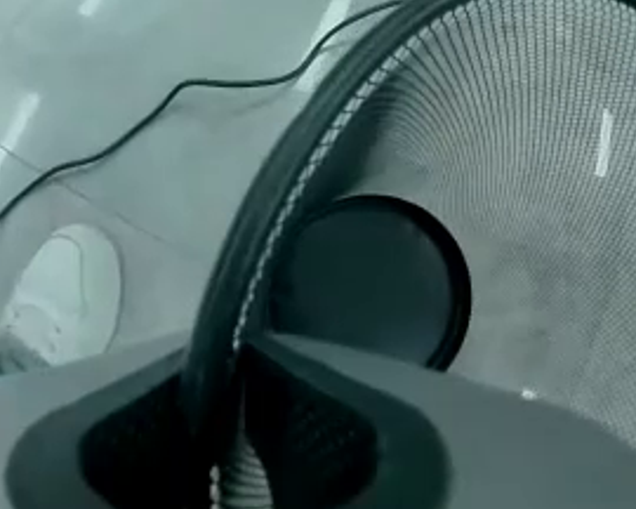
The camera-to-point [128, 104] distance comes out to 31 cm.
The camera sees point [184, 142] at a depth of 32 cm.
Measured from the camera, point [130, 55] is 31 cm away.
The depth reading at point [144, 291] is 32 cm.
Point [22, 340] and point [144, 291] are 16 cm apart.
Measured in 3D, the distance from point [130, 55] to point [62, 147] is 13 cm.
